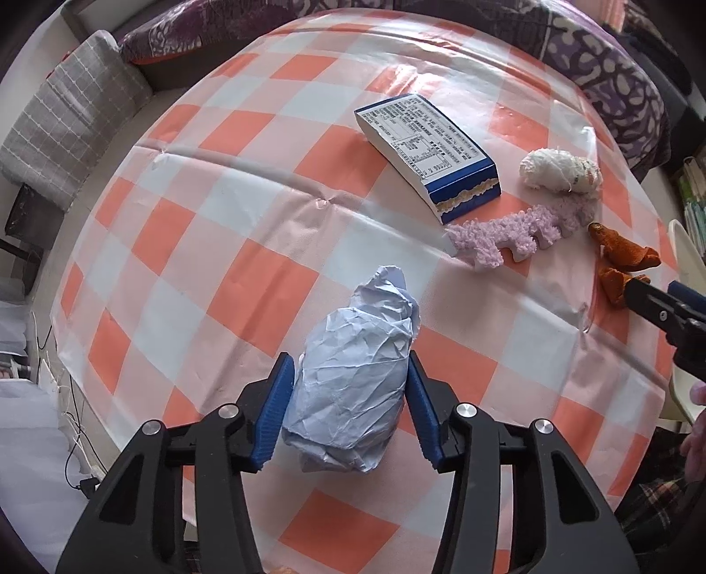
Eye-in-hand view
The z-distance from the camera to the paper at pixel <344, 409> is 4 inches.
